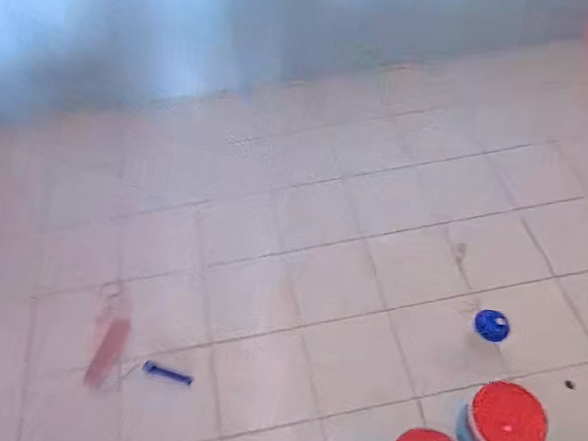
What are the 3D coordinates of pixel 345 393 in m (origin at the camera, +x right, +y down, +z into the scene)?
(0.178, 0.591, 1.516)

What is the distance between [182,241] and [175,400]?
58.9 centimetres

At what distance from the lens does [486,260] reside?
1800 mm

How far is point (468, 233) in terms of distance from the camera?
179.8cm

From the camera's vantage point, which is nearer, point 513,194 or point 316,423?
point 316,423

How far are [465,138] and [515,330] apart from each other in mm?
794

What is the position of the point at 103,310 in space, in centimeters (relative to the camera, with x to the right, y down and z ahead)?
(-68.2, 32.3, 160.3)

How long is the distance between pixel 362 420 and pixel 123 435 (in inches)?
30.73

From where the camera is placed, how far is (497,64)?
172.5 cm

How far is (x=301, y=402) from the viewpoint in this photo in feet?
5.038

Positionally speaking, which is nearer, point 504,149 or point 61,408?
point 61,408

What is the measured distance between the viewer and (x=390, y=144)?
1.868 meters

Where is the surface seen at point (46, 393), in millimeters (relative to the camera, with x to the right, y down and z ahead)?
(-799, 561, 1421)

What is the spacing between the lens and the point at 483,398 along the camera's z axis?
1271 mm

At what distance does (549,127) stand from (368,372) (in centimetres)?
119.0

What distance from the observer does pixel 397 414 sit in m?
1.439

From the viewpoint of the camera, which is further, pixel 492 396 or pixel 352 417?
pixel 352 417

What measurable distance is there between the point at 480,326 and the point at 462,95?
0.880 m

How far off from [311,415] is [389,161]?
3.291ft

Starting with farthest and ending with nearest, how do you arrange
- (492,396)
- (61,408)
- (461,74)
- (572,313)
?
(461,74)
(572,313)
(61,408)
(492,396)

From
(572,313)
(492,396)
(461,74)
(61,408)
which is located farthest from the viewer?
(461,74)

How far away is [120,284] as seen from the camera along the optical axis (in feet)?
5.376

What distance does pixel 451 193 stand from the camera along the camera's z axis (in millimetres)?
1930
